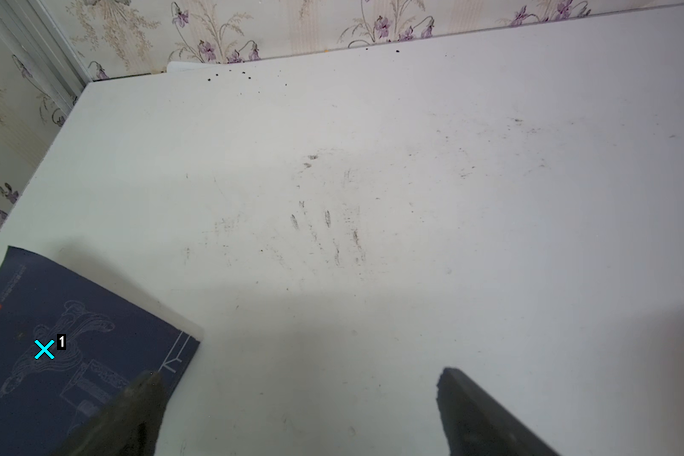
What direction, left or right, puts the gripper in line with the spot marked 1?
Compared with the jaws, the spot marked 1 is off to the left.

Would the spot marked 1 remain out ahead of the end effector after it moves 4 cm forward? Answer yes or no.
yes

